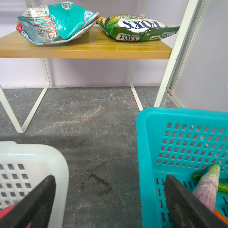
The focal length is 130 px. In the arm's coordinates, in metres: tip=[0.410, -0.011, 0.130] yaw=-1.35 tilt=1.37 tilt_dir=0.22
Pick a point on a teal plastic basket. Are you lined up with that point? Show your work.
Teal plastic basket: pixel (202, 118)
Where the gripper would land, going straight down: (107, 227)
Gap right in the picture: about 0.132 m
Gap up in the picture: about 0.091 m
Picture right, in the arm's axes = (cos(yaw), sin(yaw)) = (cos(-1.35), sin(-1.35)) = (0.219, -0.976)
Picture up, in the arm's axes = (-sin(yaw), cos(yaw)) = (0.976, 0.219)
Move = gap right * picture right + gap up * picture up = 0.132 * (0.219, -0.976) + 0.091 * (0.976, 0.219) = (0.118, -0.109) m
Target = tip + move = (0.410, -0.011) + (0.118, -0.109) = (0.528, -0.120) m
Distance to move = sqrt(0.118^2 + (-0.109)^2) = 0.161 m
Lined up (within 0.02 m)? 0.161 >= 0.02, so no
